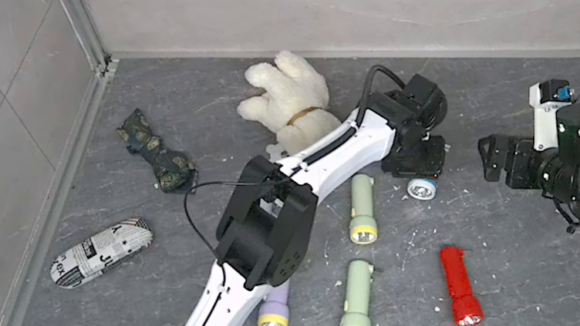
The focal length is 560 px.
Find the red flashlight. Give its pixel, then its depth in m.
(467, 307), 0.850 m
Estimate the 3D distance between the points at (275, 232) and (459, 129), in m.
0.582
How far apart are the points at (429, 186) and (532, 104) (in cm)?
27.4
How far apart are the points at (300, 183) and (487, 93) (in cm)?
64.9
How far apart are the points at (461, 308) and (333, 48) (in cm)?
63.4
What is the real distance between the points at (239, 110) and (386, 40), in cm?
36.6
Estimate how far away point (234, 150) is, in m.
1.078
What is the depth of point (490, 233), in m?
0.966
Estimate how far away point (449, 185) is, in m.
1.028
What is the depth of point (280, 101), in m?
1.028
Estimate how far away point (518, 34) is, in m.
1.236
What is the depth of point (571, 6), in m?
1.177
